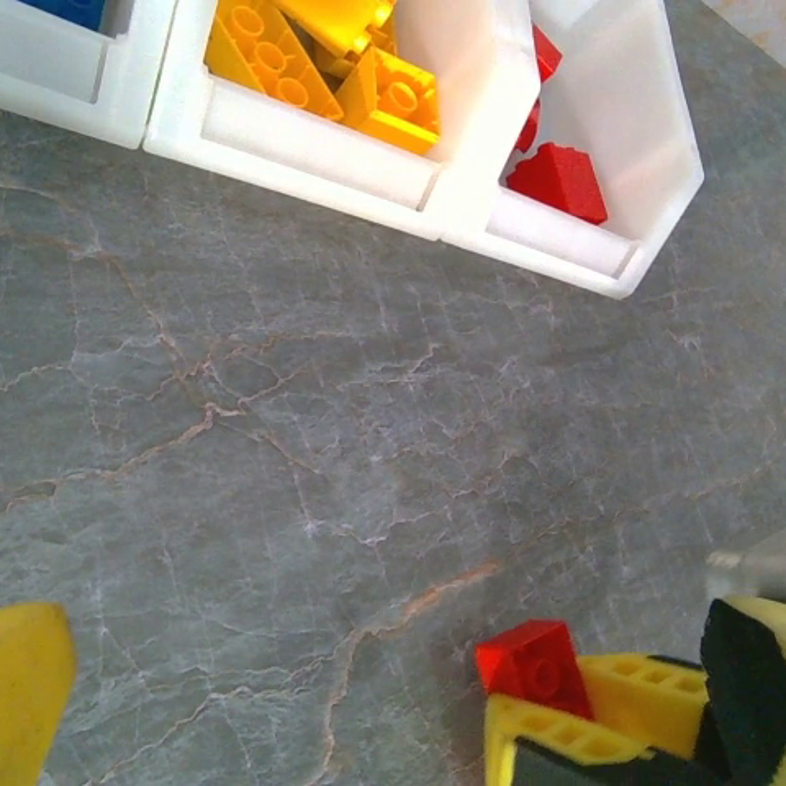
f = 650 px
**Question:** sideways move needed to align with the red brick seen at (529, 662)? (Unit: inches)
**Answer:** right: 2.1

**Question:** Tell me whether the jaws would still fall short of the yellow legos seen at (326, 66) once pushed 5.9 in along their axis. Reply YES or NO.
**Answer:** YES

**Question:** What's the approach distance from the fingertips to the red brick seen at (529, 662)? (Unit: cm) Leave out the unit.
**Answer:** 9.8

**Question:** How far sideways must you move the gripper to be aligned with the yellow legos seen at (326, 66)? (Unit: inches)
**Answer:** left: 1.0

